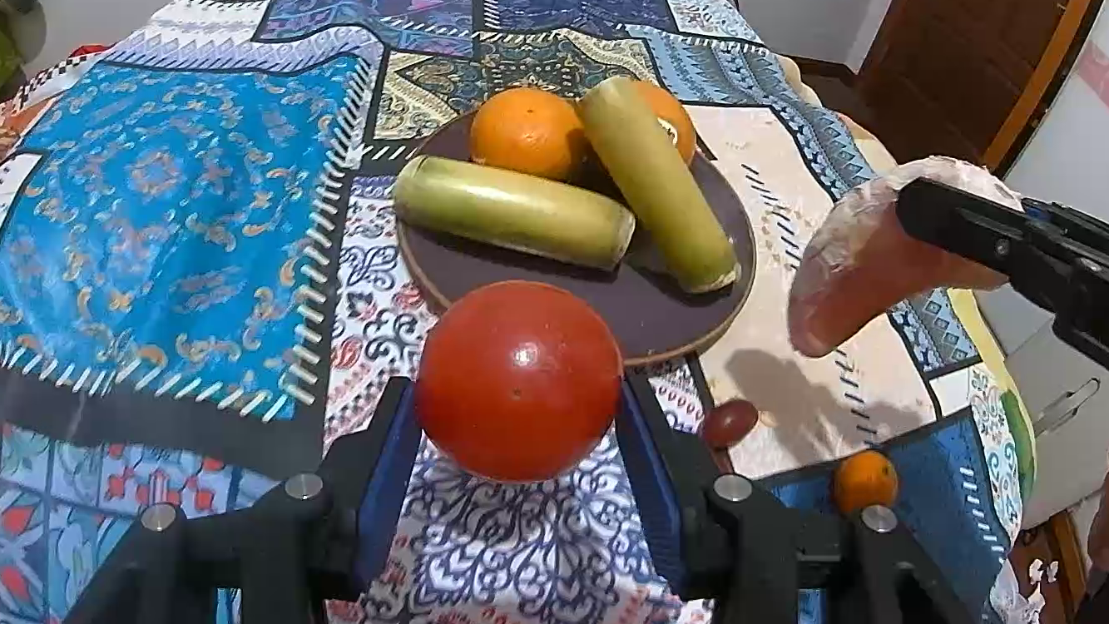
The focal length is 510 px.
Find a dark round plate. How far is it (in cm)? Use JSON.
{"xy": [655, 320], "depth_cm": 23.6}
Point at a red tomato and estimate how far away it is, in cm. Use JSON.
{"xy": [517, 388], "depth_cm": 9.8}
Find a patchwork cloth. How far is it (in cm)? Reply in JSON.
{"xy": [185, 230], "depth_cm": 21.7}
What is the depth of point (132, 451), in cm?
14.6
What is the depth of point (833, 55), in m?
1.82
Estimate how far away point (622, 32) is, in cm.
46.1
